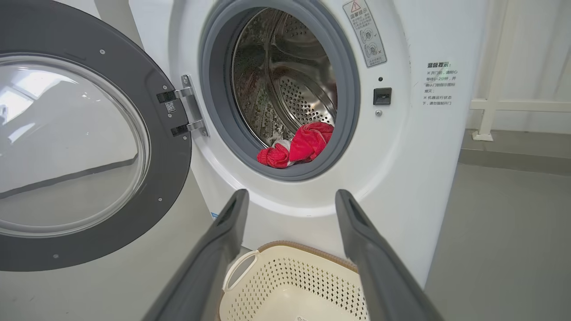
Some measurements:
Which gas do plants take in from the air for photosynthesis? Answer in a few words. Carbon dioxide
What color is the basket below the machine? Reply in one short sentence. The basket is cream-colored.
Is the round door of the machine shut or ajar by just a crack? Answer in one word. Neither
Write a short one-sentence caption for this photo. A gripper faces a front-loading washing machine with laundry in its drum and a basket below.
Compute the depth difference, the basket located at column 290, row 276 minus the clothes located at column 296, row 144. Answer in a sentence. That's about 3.0 in.
